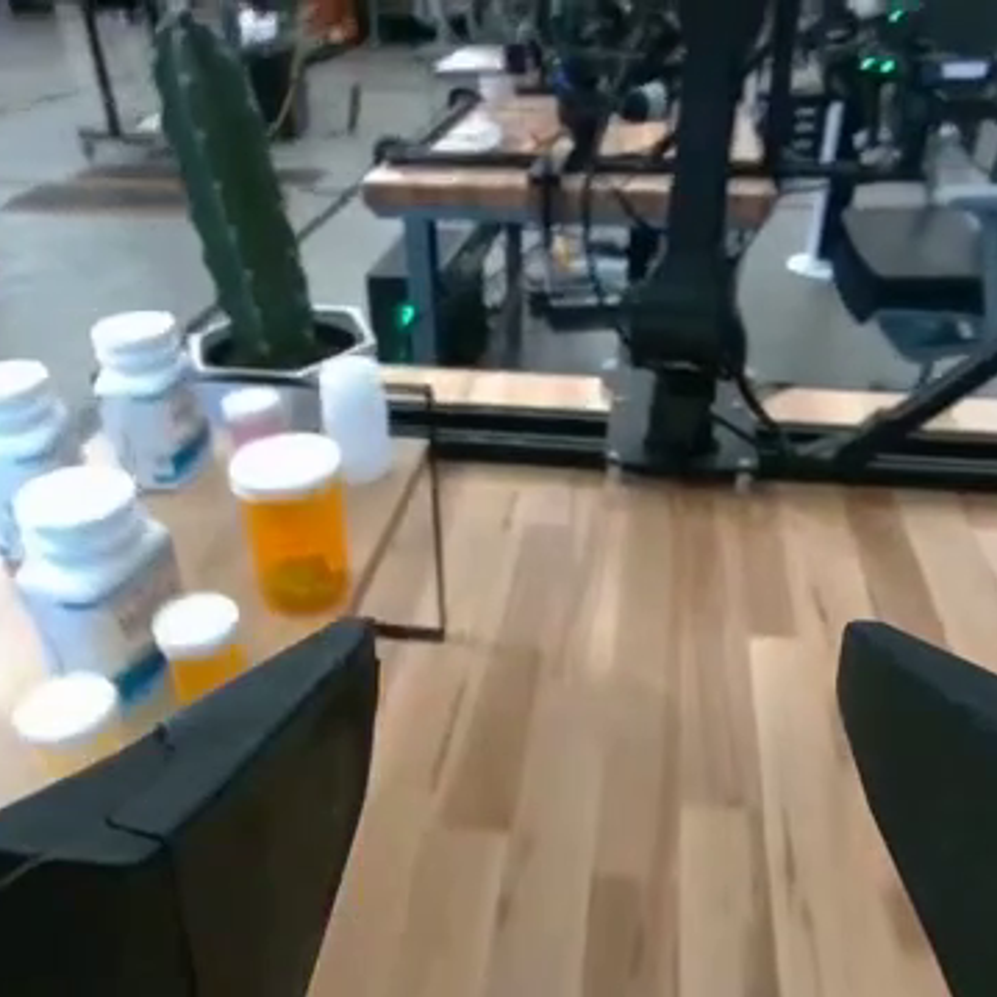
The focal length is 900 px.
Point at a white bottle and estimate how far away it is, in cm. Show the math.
Pixel: (156, 429)
Endpoints: (122, 315), (173, 486)
Size in the image = √((173 − 122)² + (486 − 315)²) = 178 px
True size ≈ 8.9 cm
Distance = focal length × true size ÷ size in the image = 900 × 8.9 ÷ 178 = 45.0 cm
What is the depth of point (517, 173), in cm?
184.5
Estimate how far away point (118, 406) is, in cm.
44.9
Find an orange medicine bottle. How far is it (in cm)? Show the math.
Pixel: (284, 470)
Endpoints: (282, 434), (296, 611)
Size in the image = √((296 − 282)² + (611 − 434)²) = 178 px
True size ≈ 7.6 cm
Distance = focal length × true size ÷ size in the image = 900 × 7.6 ÷ 178 = 38.4 cm
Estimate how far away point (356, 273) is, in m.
3.570
